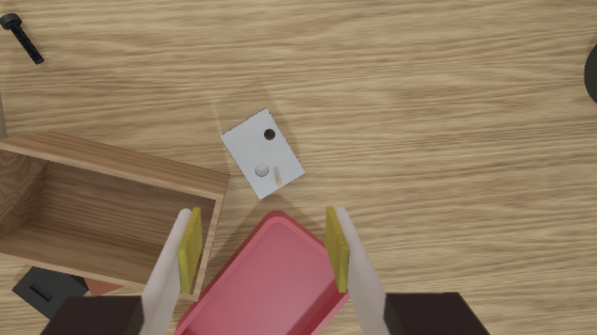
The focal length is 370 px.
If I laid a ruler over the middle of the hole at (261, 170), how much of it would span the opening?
About 0.015 m
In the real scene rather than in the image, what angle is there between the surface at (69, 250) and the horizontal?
About 90°
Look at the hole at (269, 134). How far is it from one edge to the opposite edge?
About 0.012 m
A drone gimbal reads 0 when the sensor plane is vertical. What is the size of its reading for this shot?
About 77°
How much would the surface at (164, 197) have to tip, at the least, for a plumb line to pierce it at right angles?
About 0°
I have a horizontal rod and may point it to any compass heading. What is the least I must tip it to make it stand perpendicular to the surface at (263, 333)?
About 90°
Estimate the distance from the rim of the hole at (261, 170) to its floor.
About 0.007 m
